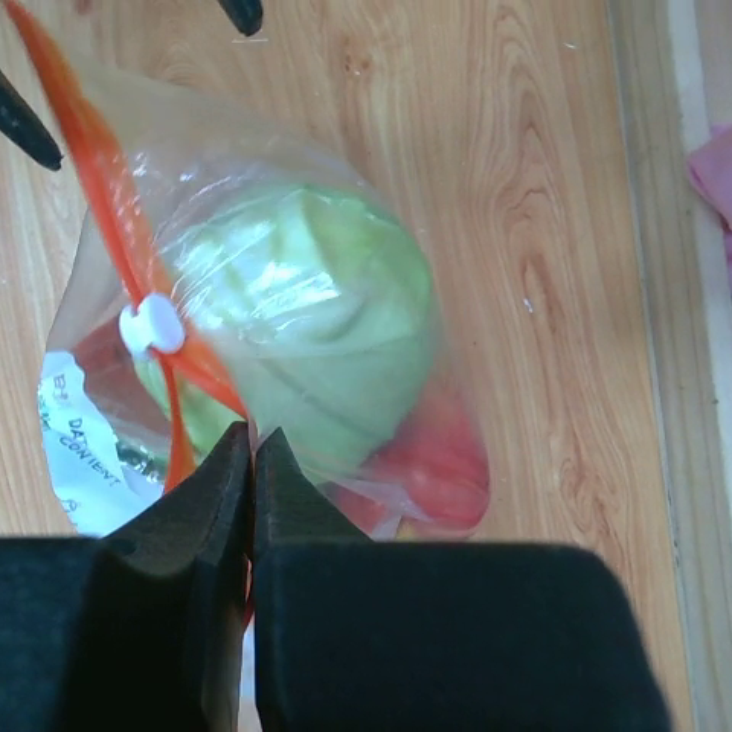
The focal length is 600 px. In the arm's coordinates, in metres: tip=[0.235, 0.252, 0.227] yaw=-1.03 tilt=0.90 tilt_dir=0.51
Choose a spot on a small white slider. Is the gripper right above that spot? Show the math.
Small white slider: pixel (150, 328)
Spot straight below the gripper: (254, 406)
Gap right in the image: about -0.027 m
Gap up in the image: about 0.028 m
Image right, in the arm's axes = (cos(yaw), sin(yaw)) = (cos(-1.03), sin(-1.03)) = (0.515, -0.857)
Image up, in the arm's axes = (-sin(yaw), cos(yaw)) = (0.857, 0.515)
Move = gap right * image right + gap up * image up = -0.027 * (0.515, -0.857) + 0.028 * (0.857, 0.515) = (0.010, 0.038) m
Target = tip + move = (0.235, 0.252) + (0.010, 0.038) = (0.245, 0.290) m
Distance to move = sqrt(0.010^2 + 0.038^2) = 0.039 m
Lined up (within 0.02 m)? 0.039 >= 0.02, so no
